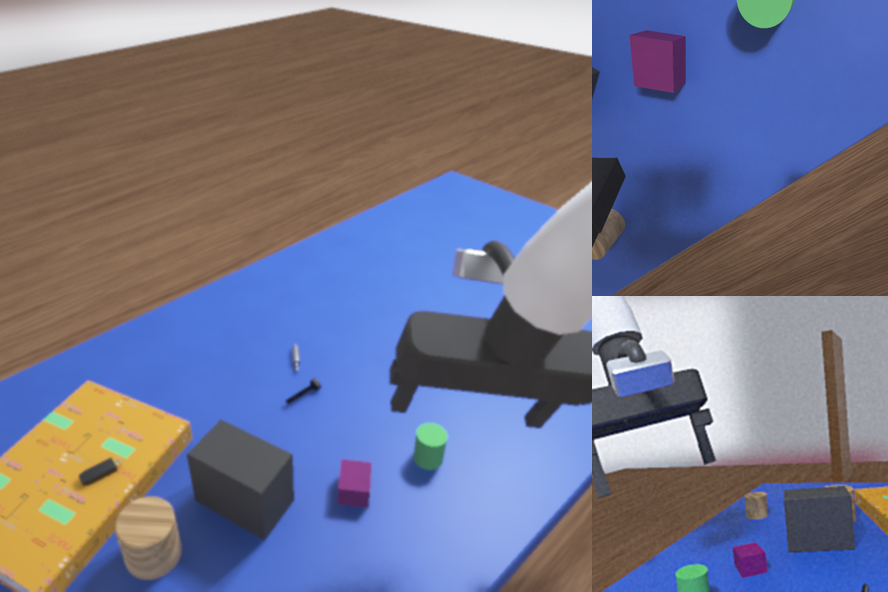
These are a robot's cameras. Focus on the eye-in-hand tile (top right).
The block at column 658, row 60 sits 0.19 meters from the camera.
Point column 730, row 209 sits 0.28 meters from the camera.
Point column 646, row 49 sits 0.19 meters from the camera.
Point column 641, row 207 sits 0.30 meters from the camera.
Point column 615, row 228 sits 0.30 meters from the camera.
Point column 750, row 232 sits 1.25 meters from the camera.
